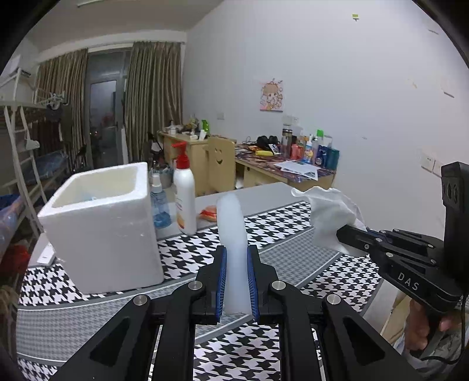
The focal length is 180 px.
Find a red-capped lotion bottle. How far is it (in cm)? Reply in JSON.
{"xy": [185, 190], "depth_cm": 34.5}
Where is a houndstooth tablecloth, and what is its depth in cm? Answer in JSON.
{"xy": [287, 223], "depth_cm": 46.7}
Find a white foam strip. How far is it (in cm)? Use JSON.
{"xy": [230, 223], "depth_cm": 14.4}
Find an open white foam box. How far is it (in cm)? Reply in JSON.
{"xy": [100, 223], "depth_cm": 17.4}
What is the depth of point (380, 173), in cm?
86.7
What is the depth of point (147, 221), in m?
0.207
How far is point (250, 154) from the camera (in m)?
1.236
